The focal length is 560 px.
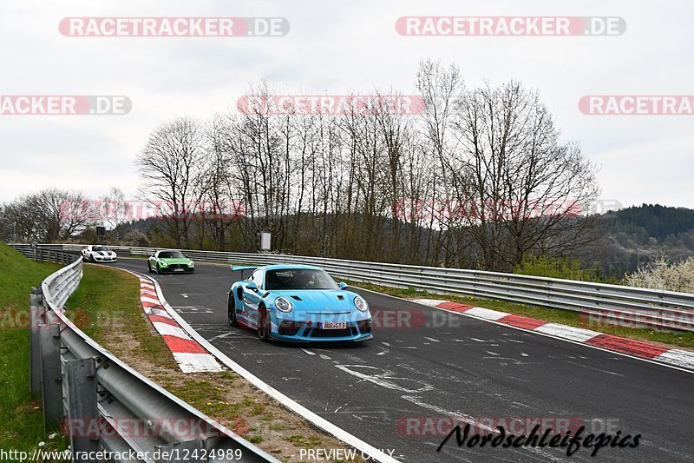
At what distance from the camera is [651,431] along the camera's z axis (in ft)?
16.4

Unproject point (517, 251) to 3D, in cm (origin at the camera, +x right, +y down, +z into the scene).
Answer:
(989, 116, 3222)

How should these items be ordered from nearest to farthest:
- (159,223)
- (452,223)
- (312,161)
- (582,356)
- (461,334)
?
1. (582,356)
2. (461,334)
3. (452,223)
4. (312,161)
5. (159,223)

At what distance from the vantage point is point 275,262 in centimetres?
3350

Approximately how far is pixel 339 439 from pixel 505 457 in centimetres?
131

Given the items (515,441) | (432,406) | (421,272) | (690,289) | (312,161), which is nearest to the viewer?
(515,441)

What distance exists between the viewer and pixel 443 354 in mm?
8398

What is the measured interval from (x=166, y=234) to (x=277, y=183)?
21.8 meters

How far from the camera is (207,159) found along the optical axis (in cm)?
5616

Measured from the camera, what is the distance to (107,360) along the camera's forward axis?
133 inches

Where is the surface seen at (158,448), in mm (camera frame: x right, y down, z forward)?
(-785, 902, 2311)

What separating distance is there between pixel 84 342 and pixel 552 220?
30.0 metres

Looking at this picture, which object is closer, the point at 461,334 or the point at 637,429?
the point at 637,429

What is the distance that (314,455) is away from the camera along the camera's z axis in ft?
13.7

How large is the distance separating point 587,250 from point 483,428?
29.0m

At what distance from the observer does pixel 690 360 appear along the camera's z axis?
8586 mm

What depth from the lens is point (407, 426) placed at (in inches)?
193

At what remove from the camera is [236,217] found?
51500 mm

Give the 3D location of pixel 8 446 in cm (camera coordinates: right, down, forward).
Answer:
(-276, 175, 453)

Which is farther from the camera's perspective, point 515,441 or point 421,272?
point 421,272

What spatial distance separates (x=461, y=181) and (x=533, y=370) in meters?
27.4

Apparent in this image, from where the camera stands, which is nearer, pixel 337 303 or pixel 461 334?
pixel 337 303

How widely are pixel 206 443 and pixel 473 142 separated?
3335 centimetres
